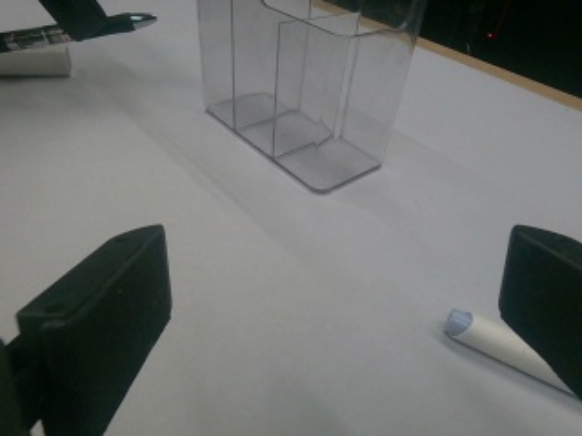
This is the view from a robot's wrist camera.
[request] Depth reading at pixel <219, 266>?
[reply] 0.177m
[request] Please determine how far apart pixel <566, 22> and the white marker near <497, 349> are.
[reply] 1.984m
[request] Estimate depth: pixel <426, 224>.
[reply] 0.214m
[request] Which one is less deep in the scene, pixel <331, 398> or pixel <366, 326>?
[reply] Pixel <331, 398>
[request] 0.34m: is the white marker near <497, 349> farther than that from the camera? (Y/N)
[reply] N
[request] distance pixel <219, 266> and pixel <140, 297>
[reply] 0.103m
